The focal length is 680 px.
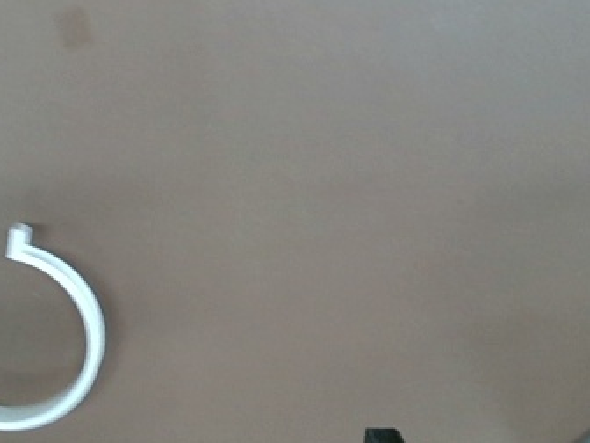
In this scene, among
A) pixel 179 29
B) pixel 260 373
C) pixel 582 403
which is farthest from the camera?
pixel 582 403

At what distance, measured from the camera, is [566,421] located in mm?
641

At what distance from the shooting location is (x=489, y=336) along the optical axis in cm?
61.5

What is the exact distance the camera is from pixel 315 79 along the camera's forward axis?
548mm

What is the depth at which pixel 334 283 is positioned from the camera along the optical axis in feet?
1.930

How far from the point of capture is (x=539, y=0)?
555 millimetres

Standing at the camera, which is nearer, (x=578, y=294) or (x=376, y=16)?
(x=376, y=16)

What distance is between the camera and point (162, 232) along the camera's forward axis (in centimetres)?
56.1

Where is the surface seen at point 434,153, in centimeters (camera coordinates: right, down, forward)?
(11.2, -5.6, 57.3)

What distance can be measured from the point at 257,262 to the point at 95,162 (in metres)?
0.158

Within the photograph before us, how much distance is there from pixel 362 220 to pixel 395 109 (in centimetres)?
9.5

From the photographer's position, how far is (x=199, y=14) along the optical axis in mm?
526

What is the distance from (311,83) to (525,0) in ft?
0.590

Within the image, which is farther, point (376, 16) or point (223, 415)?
point (223, 415)

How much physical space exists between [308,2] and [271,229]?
0.185m

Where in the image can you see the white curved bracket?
(95,338)

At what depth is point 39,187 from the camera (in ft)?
1.775

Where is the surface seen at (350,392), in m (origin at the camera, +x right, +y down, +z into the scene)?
(0.047, 0.149, 0.613)
